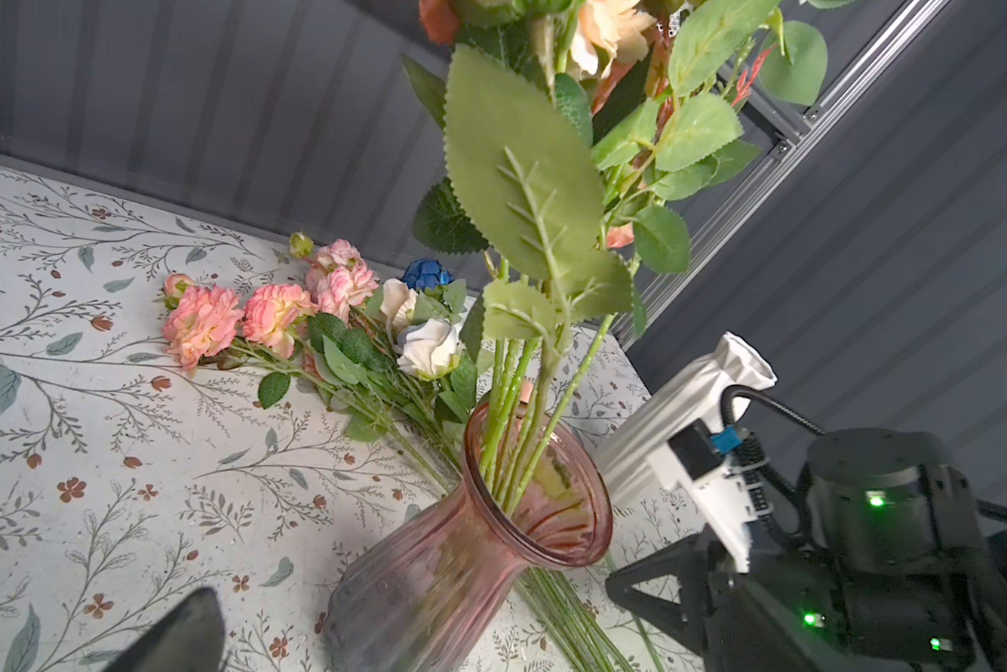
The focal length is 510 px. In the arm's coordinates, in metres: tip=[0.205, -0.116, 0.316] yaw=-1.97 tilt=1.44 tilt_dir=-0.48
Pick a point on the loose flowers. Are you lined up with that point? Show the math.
Loose flowers: pixel (288, 318)
Spot straight below the gripper: below the picture
Gap right in the picture ≈ -0.057 m
Gap up in the picture ≈ 0.357 m
Picture right, in the arm's axes = (cos(yaw), sin(yaw)) = (cos(-1.97), sin(-1.97)) = (-0.389, -0.921)
Picture up, in the arm's axes = (-sin(yaw), cos(yaw)) = (0.921, -0.389)
Move = gap right × picture right + gap up × picture up = -0.057 × (-0.389, -0.921) + 0.357 × (0.921, -0.389) = (0.351, -0.086) m
Target = tip + move = (0.205, -0.116) + (0.351, -0.086) = (0.556, -0.202) m
Length of the move = √(0.351² + (-0.086)²) = 0.361 m
Lined up (within 0.02 m)? 0.361 ≥ 0.02, so no
